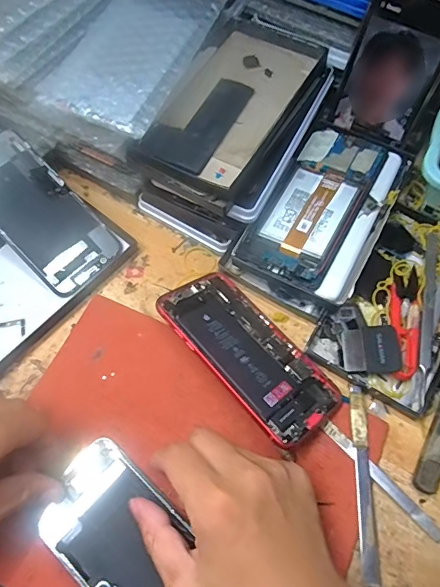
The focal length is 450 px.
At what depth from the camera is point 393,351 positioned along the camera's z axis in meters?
0.342

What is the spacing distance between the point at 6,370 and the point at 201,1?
0.337 metres

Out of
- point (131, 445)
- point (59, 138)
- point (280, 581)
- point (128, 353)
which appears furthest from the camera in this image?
point (59, 138)

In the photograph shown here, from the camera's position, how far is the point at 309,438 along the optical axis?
328 millimetres

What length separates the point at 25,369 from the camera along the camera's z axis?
352mm

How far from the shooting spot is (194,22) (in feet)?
1.186

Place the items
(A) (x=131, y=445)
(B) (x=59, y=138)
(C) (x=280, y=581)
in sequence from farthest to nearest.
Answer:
(B) (x=59, y=138)
(A) (x=131, y=445)
(C) (x=280, y=581)

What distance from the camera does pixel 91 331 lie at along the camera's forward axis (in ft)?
1.190

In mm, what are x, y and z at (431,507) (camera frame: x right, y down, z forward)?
(148, 150, 312)

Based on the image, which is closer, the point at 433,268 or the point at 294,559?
the point at 294,559

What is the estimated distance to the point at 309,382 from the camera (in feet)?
1.111

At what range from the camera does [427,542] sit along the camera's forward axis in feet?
0.993

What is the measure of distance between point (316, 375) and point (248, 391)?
0.202 feet

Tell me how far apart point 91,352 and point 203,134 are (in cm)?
19.5

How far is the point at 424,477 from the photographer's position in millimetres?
311

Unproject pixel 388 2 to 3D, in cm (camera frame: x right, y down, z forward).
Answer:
(12.9, -22.2, 34.0)

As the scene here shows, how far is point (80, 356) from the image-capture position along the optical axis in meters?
0.353

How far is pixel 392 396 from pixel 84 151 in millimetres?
334

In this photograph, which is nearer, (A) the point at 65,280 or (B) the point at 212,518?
(B) the point at 212,518

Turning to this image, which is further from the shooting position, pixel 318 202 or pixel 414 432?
pixel 318 202

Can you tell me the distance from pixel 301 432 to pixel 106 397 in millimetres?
147

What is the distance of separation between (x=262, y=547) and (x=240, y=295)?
0.642ft

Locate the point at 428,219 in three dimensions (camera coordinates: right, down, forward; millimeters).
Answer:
(188, -66, 401)
